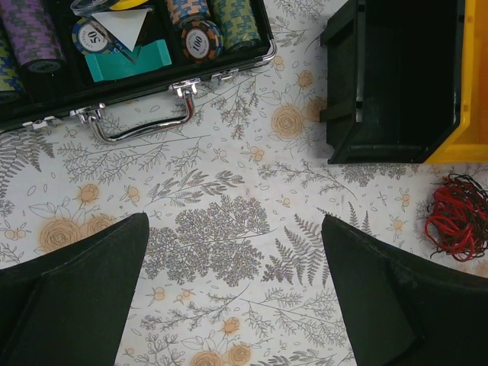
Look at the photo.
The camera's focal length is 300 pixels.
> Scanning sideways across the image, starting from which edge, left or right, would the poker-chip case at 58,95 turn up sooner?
left
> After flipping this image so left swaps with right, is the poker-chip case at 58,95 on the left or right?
right
